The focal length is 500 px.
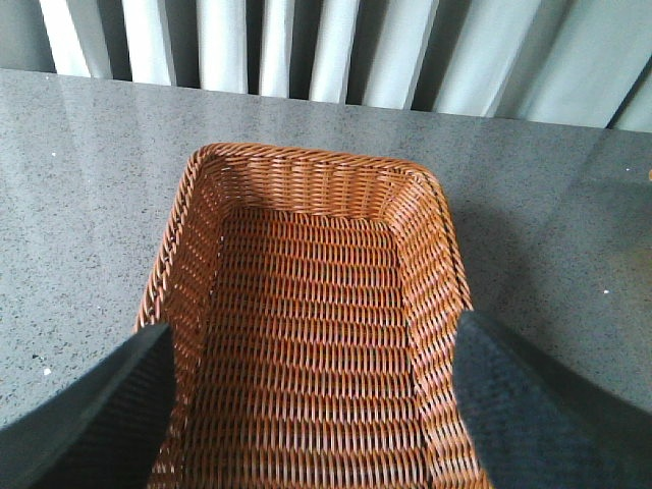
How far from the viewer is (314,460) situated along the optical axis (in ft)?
1.13

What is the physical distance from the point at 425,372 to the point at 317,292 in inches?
4.53

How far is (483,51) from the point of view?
2.134 ft

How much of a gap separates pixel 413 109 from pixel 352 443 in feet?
1.70

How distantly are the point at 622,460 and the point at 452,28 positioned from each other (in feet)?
2.17

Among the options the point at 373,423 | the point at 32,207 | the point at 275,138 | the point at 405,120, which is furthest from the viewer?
the point at 405,120

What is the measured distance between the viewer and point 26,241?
18.15 inches

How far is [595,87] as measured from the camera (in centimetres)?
69.3

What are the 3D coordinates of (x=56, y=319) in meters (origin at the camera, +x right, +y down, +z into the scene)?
(-0.219, 0.079, 0.409)

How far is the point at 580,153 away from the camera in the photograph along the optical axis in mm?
689

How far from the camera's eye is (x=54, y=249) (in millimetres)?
459

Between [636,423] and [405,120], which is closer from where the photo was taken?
[636,423]

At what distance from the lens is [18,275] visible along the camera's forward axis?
0.43m

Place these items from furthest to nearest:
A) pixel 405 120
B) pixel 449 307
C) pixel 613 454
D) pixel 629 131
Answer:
pixel 629 131, pixel 405 120, pixel 449 307, pixel 613 454

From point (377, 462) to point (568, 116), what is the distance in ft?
1.94

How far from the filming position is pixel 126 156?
1.851 feet

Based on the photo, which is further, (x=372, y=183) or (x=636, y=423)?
(x=372, y=183)

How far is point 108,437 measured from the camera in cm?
7.7

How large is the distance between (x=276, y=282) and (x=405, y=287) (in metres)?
0.12

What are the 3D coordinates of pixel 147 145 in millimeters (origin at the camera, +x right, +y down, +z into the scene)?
(-209, -89, 583)

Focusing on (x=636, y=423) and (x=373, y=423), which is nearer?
(x=636, y=423)

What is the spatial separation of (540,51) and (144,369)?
712mm

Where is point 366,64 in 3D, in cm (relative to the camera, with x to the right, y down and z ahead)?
(5.3, -21.2, 67.4)
